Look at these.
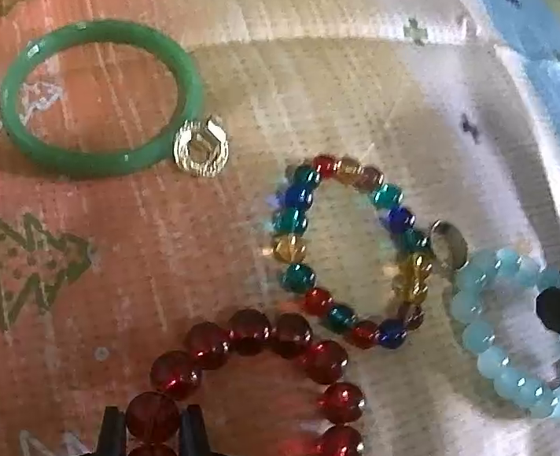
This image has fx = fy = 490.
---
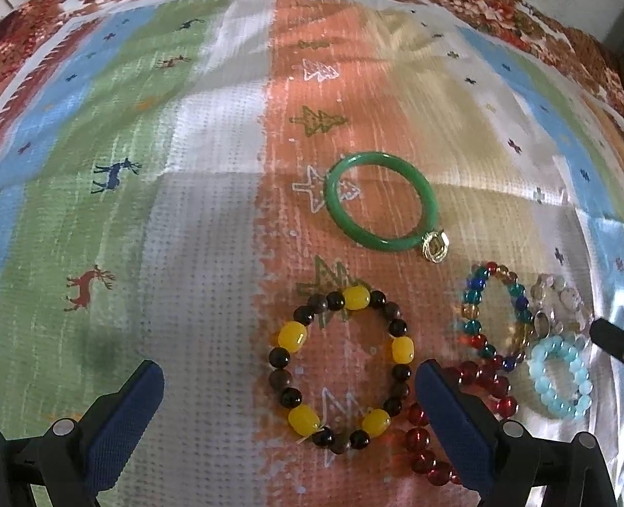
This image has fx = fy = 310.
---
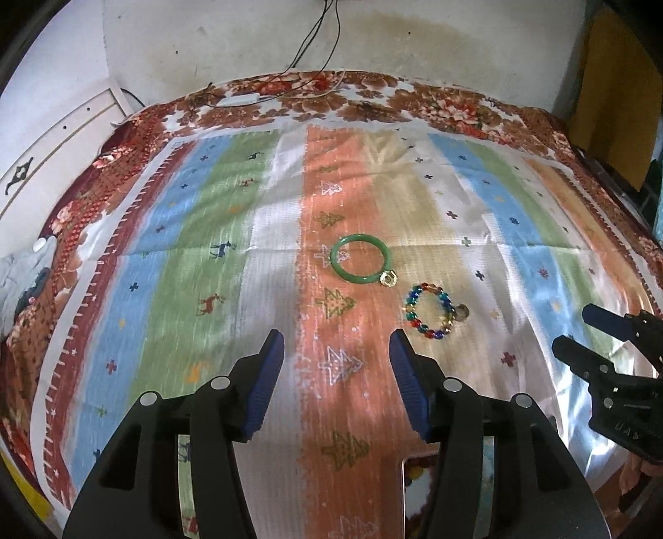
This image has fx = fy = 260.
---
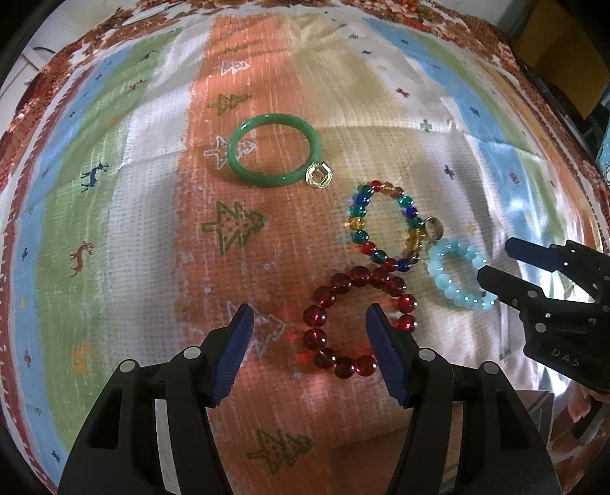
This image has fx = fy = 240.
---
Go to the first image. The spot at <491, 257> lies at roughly 17.7 cm from the camera.
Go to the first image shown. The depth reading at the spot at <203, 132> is 16.8 cm.
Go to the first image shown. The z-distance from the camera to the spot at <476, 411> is 15.5 cm.
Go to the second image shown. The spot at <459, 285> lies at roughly 17.4 cm from the camera.
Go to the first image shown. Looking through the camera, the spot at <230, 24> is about 19.8 cm away.
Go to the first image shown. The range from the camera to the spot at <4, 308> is 12.1 cm.
